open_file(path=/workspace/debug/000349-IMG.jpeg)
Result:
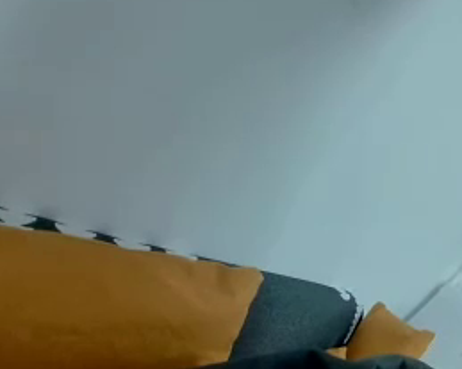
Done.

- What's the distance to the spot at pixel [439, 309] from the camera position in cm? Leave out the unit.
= 77.3
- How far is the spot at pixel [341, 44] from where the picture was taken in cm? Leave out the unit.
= 31.2
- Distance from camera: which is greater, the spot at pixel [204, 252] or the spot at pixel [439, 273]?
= spot at pixel [439, 273]
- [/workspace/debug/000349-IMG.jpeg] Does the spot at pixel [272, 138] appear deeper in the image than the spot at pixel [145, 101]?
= yes
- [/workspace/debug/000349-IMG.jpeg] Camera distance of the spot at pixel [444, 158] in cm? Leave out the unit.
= 46.9
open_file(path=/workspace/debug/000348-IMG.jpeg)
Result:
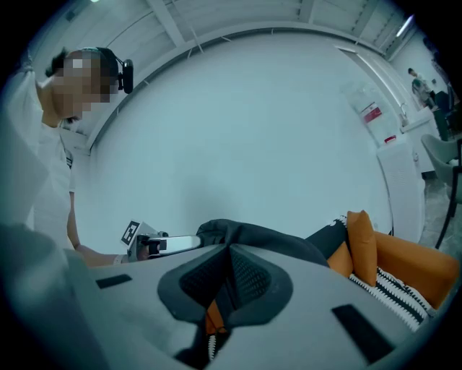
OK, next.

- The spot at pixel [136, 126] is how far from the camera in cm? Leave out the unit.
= 82.1
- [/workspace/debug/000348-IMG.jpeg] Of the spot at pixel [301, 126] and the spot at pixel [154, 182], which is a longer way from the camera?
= spot at pixel [154, 182]
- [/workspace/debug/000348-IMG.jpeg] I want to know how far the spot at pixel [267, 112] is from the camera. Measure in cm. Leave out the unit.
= 61.0
